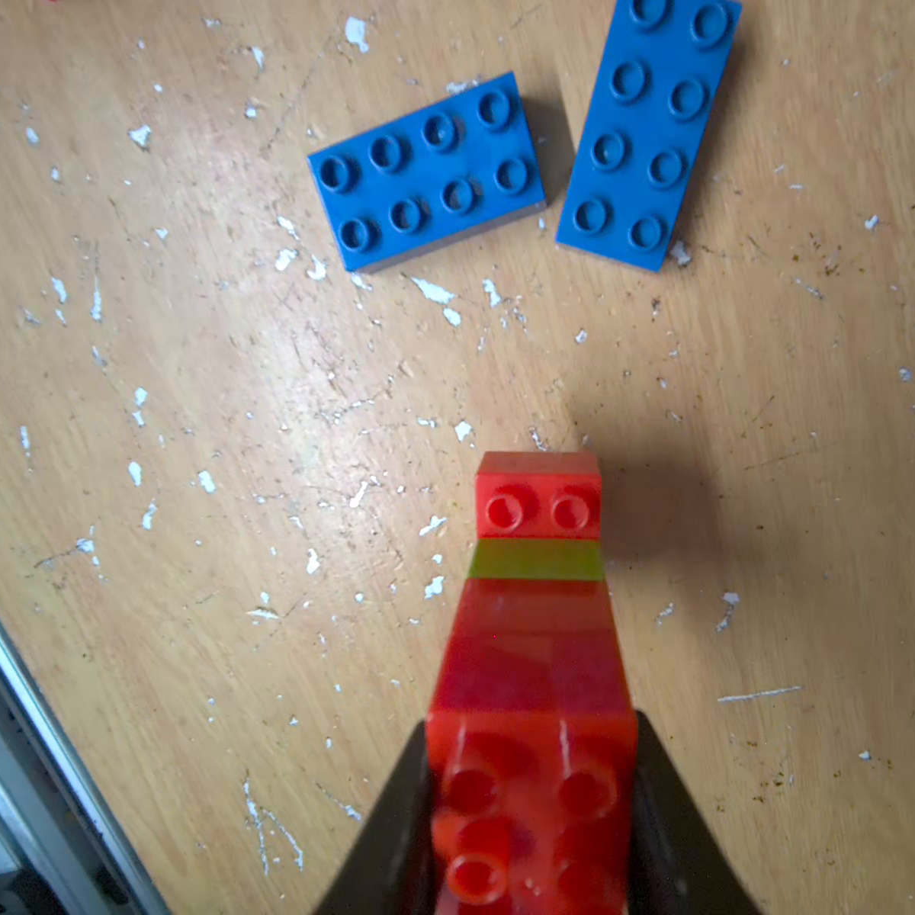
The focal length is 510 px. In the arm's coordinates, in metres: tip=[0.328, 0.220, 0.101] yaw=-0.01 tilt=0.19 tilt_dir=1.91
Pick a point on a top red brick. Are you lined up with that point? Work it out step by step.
Top red brick: pixel (531, 760)
Where the gripper would land: (516, 746)
Offset right in the picture: about 0.003 m
Offset up in the picture: about 0.016 m (measured in the arm's xy plane; from this camera angle, the point appears below the landing spot)
Picture right, in the arm's axes = (cos(yaw), sin(yaw)) = (cos(-0.01), sin(-0.01)) = (1.000, -0.010)
Picture up, in the arm's axes = (-sin(yaw), cos(yaw)) = (0.010, 1.000)
Move = offset right * picture right + offset up * picture up = 0.003 * (1.000, -0.010) + 0.016 * (0.010, 1.000) = (0.003, 0.016) m
Target = tip + move = (0.328, 0.220) + (0.003, 0.016) = (0.331, 0.236) m
Length of the move = sqrt(0.003^2 + 0.016^2) = 0.016 m
Lined up (within 0.02 m)? 0.016 < 0.02, so yes
